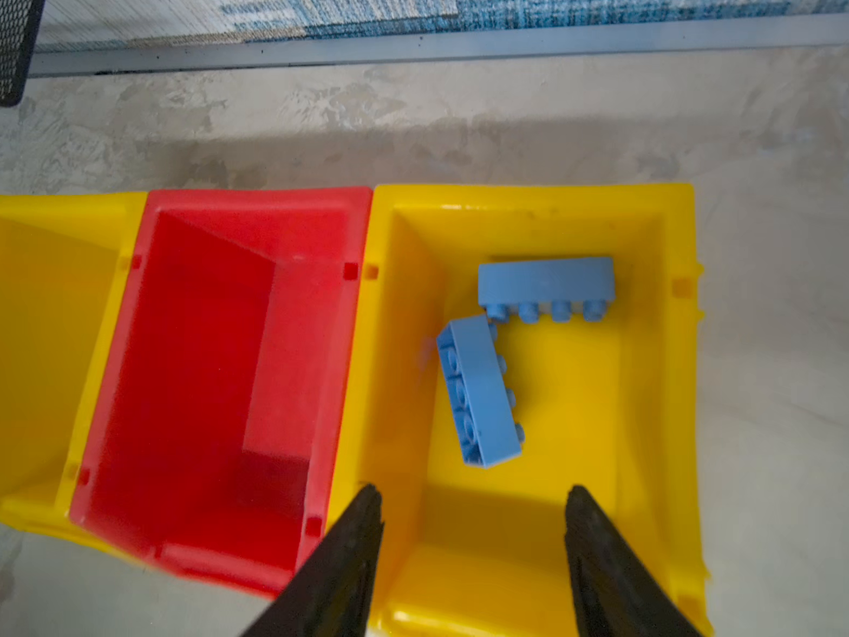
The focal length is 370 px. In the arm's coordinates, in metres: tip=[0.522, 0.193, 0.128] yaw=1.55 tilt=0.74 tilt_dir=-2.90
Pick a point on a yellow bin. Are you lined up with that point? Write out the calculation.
Yellow bin: pixel (474, 572)
Going straight down, the gripper lands at: (513, 460)
Error right in the picture ≈ -0.017 m
Error up in the picture ≈ -0.045 m
Picture right, in the arm's axes = (cos(yaw), sin(yaw)) = (cos(1.55), sin(1.55)) = (0.021, 1.000)
Picture up, in the arm's axes = (-sin(yaw), cos(yaw)) = (-1.000, 0.021)
Move = error right × picture right + error up × picture up = -0.017 × (0.021, 1.000) + (-0.045) × (-1.000, 0.021) = (0.045, -0.018) m
New position = tip + move = (0.522, 0.193) + (0.045, -0.018) = (0.567, 0.175) m
Distance to move = √(0.045² + (-0.018)²) = 0.048 m
Lined up (within 0.02 m)? 0.048 ≥ 0.02, so no
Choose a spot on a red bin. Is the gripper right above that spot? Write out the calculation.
Red bin: pixel (203, 489)
Going straight down, the gripper lands at: (513, 460)
Error right in the picture ≈ -0.168 m
Error up in the picture ≈ -0.016 m
Picture right, in the arm's axes = (cos(yaw), sin(yaw)) = (cos(1.55), sin(1.55)) = (0.021, 1.000)
Picture up, in the arm's axes = (-sin(yaw), cos(yaw)) = (-1.000, 0.021)
Move = error right × picture right + error up × picture up = -0.168 × (0.021, 1.000) + (-0.016) × (-1.000, 0.021) = (0.012, -0.168) m
New position = tip + move = (0.522, 0.193) + (0.012, -0.168) = (0.534, 0.025) m
Distance to move = √(0.012² + (-0.168)²) = 0.168 m
Lined up (within 0.02 m)? 0.168 ≥ 0.02, so no
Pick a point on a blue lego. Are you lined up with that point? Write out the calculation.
Blue lego: pixel (560, 288)
Going straight down, the gripper lands at: (513, 460)
Error right in the picture ≈ 0.028 m
Error up in the picture ≈ 0.075 m
Picture right, in the arm's axes = (cos(yaw), sin(yaw)) = (cos(1.55), sin(1.55)) = (0.021, 1.000)
Picture up, in the arm's axes = (-sin(yaw), cos(yaw)) = (-1.000, 0.021)
Move = error right × picture right + error up × picture up = 0.028 × (0.021, 1.000) + 0.075 × (-1.000, 0.021) = (-0.074, 0.030) m
New position = tip + move = (0.522, 0.193) + (-0.074, 0.030) = (0.448, 0.223) m
Distance to move = √((-0.074)² + 0.030²) = 0.080 m
Lined up (within 0.02 m)? 0.080 ≥ 0.02, so no
